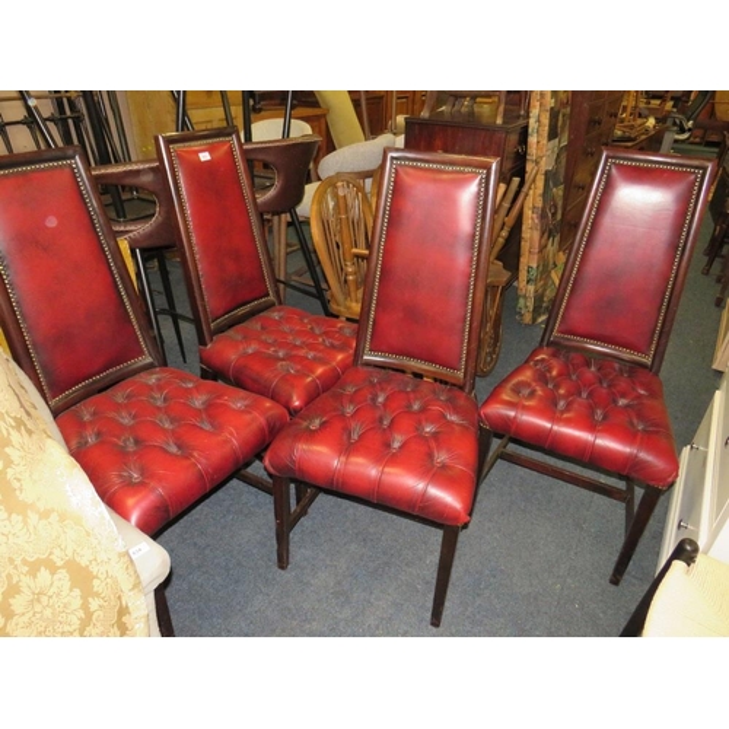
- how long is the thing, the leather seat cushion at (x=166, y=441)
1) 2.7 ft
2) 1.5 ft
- 2) 1.5 ft
